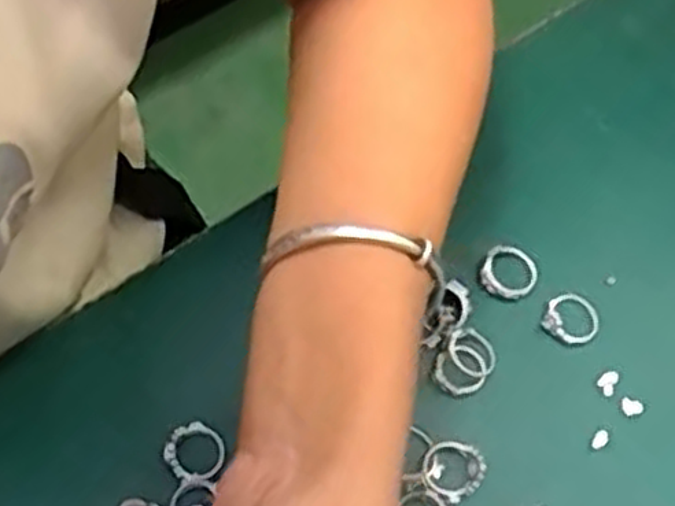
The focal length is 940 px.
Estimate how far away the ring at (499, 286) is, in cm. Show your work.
Edges: (478, 272), (538, 272)
True size ≈ 2.5 cm
Size in the image = 538 - 478 = 60 px
Depth = focal length * true size / size in the image = 940 * 2.5 / 60 = 39.2 cm
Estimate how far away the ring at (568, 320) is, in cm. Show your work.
Edges: (540, 320), (599, 320)
True size ≈ 2.4 cm
Size in the image = 599 - 540 = 59 px
Depth = focal length * true size / size in the image = 940 * 2.4 / 59 = 38.2 cm
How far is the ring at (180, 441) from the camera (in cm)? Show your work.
Edges: (162, 451), (226, 451)
True size ≈ 2.4 cm
Size in the image = 226 - 162 = 64 px
Depth = focal length * true size / size in the image = 940 * 2.4 / 64 = 35.2 cm
